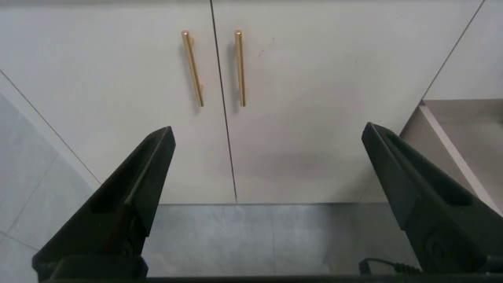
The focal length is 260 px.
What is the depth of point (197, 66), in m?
0.44
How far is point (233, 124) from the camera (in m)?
0.55
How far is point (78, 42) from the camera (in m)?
0.41
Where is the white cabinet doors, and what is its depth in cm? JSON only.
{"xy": [212, 67], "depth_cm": 44.3}
